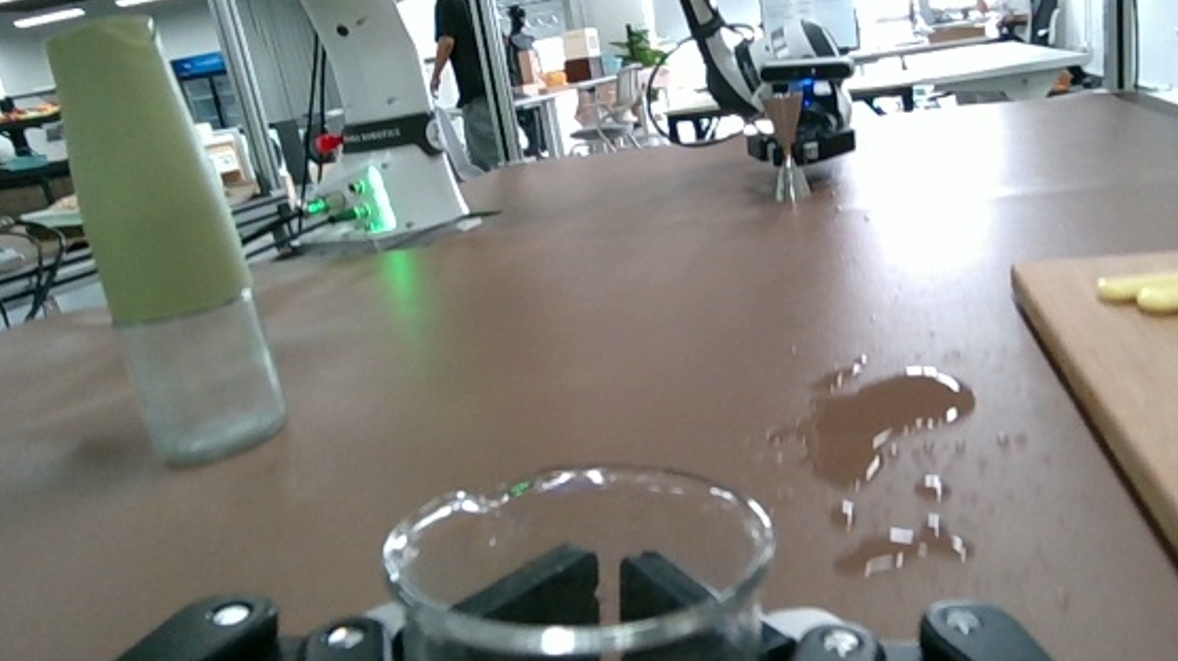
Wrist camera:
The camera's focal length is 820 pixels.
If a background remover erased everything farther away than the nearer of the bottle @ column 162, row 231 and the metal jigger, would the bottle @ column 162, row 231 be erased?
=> no
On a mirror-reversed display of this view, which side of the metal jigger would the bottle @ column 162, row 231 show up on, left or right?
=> right
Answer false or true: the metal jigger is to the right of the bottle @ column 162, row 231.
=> true
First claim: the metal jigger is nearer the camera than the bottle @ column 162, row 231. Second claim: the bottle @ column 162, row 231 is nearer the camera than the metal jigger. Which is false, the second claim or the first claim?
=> the first claim
